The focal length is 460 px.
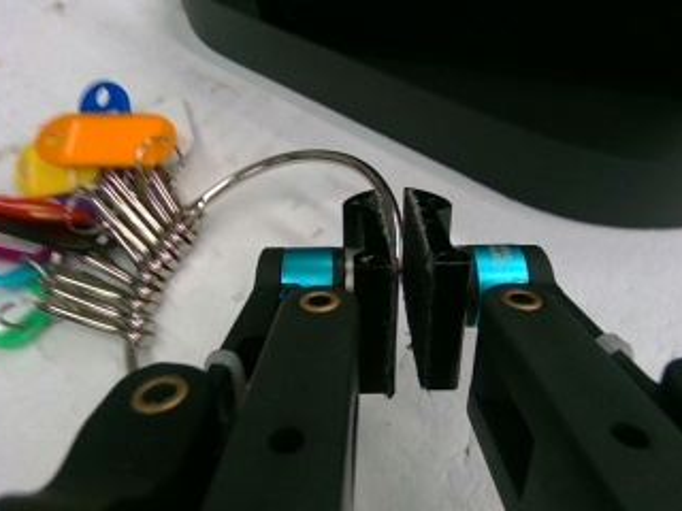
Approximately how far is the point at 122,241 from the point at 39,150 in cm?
4.9

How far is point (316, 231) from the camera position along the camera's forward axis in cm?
15.6

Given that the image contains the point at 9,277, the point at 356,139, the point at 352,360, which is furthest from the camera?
the point at 356,139

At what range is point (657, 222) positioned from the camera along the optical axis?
0.138 m

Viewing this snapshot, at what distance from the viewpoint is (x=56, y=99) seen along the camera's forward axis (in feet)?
0.701

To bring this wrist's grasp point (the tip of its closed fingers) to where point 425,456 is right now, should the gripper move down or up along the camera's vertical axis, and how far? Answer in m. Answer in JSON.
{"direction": "down", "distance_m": 0.044}

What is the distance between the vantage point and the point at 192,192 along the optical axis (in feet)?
0.564

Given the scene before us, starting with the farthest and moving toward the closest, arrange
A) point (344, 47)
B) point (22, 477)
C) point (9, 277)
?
1. point (344, 47)
2. point (9, 277)
3. point (22, 477)

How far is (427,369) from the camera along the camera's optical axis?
0.089 meters

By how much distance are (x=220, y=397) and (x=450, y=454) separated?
0.244ft

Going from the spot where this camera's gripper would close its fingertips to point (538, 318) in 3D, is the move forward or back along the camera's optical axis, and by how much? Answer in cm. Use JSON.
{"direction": "back", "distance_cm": 4.3}

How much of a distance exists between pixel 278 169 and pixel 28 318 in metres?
0.094

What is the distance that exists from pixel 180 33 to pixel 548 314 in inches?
9.06

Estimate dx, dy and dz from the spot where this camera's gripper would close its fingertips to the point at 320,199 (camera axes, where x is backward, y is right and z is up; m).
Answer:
(-0.051, -0.019, 0.026)

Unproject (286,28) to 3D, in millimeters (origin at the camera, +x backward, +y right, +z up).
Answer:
(-207, -24, 101)

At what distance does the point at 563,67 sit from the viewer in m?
0.176

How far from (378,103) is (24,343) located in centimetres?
13.9

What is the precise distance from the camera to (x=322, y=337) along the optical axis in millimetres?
65

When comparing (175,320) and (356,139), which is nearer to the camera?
(175,320)

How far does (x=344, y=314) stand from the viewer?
0.070 metres

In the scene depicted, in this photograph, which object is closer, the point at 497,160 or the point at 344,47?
the point at 497,160

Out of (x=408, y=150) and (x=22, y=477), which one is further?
(x=408, y=150)

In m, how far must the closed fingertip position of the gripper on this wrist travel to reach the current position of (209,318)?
0.062

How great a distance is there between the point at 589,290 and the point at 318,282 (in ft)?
0.297

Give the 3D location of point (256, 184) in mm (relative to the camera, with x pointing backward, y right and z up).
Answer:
(-170, -31, 26)

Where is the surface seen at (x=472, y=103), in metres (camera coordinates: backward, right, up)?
(-0.181, 0.052, 0.060)

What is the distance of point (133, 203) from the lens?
0.153 meters
